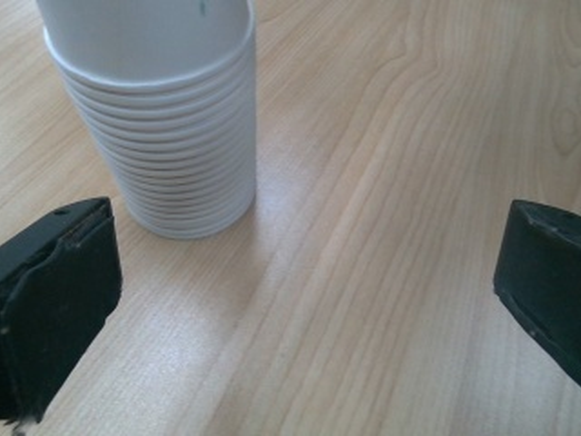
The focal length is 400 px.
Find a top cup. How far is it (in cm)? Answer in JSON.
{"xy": [147, 44], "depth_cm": 11.3}
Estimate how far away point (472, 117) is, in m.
0.26
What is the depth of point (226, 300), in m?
0.19
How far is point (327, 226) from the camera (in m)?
0.21
